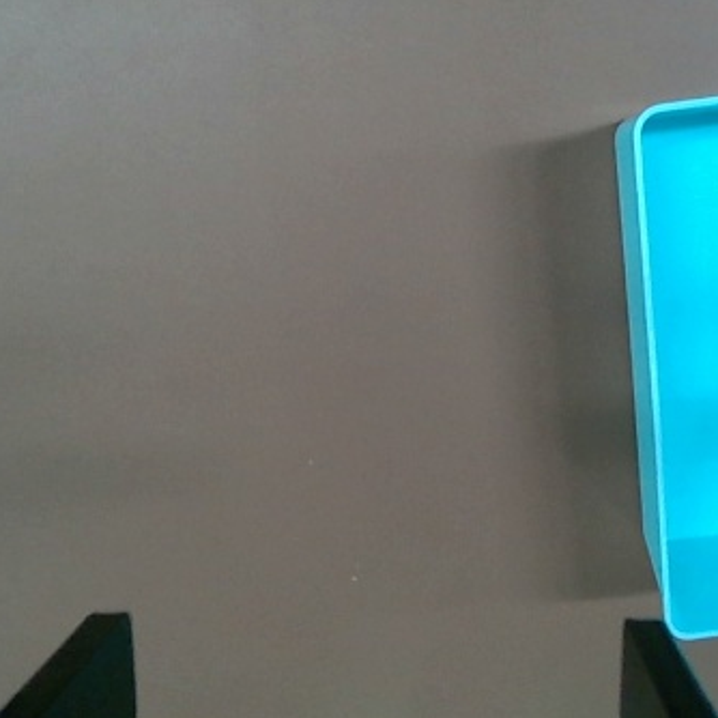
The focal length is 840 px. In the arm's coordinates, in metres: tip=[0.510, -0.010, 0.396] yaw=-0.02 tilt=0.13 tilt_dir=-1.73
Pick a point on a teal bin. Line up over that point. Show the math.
Teal bin: pixel (641, 353)
Spot straight below the gripper: (430, 278)
Offset right in the image ~ 0.128 m
Offset up in the image ~ -0.035 m
Image right, in the arm's axes = (cos(yaw), sin(yaw)) = (cos(-0.02), sin(-0.02)) = (1.000, -0.020)
Image up, in the arm's axes = (-sin(yaw), cos(yaw)) = (0.020, 1.000)
Move = offset right * image right + offset up * image up = 0.128 * (1.000, -0.020) + (-0.035) * (0.020, 1.000) = (0.127, -0.038) m
Target = tip + move = (0.510, -0.010) + (0.127, -0.038) = (0.637, -0.048) m
Length of the move = sqrt(0.127**2 + (-0.038)**2) = 0.133 m
Already lined up (within 0.02 m)? 0.133 >= 0.02, so no
